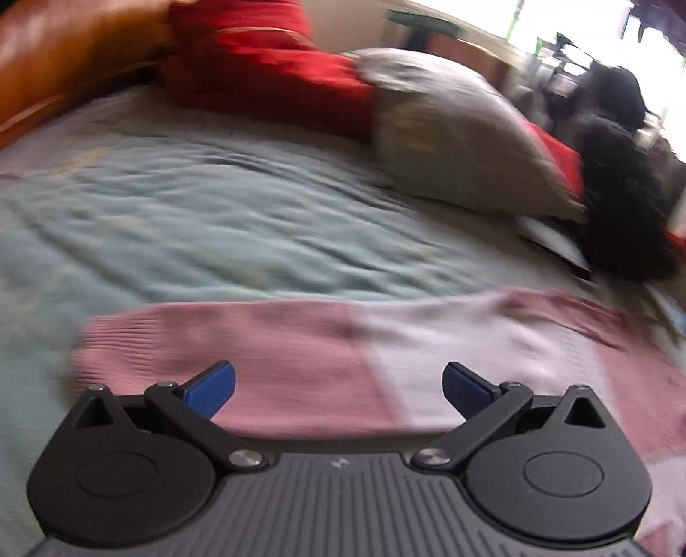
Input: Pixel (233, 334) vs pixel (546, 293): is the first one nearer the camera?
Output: yes
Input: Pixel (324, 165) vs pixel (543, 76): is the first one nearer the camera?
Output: yes
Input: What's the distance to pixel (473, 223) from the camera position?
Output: 0.490 m
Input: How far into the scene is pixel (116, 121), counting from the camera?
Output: 0.473 m
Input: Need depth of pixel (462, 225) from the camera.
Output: 0.474 m
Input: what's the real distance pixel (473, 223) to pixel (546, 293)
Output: 0.171 m
